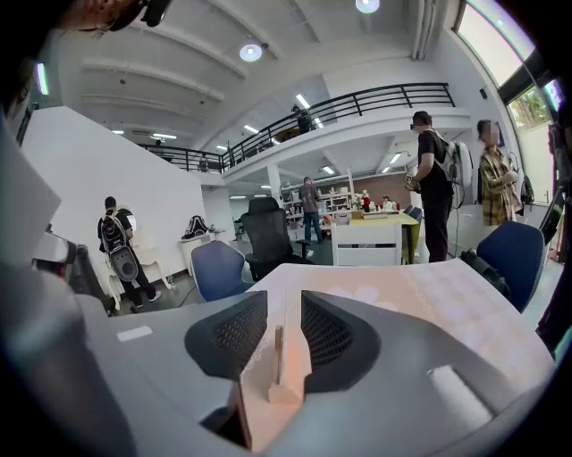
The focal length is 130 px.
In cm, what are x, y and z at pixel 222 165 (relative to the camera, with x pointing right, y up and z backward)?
(-262.1, 255.2, -511.1)

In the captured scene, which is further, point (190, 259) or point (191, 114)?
point (191, 114)

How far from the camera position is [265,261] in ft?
4.52

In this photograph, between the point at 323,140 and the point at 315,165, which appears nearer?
the point at 323,140

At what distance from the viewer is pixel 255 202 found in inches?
55.95

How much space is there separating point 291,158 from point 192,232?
305.8 cm

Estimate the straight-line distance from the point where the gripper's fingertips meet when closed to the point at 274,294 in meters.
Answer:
0.31

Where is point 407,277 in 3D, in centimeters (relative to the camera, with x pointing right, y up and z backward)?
(35.7, -15.0, -30.2)

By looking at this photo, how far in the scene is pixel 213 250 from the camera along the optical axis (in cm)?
94.0

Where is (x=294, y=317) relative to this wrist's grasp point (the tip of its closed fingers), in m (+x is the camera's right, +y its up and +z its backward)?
(0.028, -0.155, -0.166)

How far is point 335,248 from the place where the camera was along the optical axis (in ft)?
2.40

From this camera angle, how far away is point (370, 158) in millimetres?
4262

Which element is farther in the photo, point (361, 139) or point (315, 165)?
point (315, 165)

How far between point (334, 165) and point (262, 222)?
4491mm

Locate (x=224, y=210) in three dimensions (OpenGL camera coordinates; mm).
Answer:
(-2998, 788, -6334)

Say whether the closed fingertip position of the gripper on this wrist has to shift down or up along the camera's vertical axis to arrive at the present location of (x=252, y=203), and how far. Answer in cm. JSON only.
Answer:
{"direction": "up", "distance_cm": 30.0}

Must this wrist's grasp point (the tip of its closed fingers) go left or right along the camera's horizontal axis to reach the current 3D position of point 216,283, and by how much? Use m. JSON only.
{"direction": "left", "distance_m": 0.499}

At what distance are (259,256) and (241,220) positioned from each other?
16.76 inches

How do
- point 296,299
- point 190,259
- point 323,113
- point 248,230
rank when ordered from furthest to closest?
point 323,113
point 248,230
point 190,259
point 296,299

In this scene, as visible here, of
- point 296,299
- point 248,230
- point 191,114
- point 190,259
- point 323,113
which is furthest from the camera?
point 191,114

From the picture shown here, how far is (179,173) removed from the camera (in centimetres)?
234.3

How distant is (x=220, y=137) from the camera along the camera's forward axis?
244.30 inches

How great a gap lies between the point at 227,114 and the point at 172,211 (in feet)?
15.50

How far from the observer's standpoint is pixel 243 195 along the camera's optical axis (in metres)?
7.02

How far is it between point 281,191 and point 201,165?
3602 mm

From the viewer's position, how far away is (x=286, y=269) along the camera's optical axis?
1.767ft

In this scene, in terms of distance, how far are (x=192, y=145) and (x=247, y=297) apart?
29.064ft
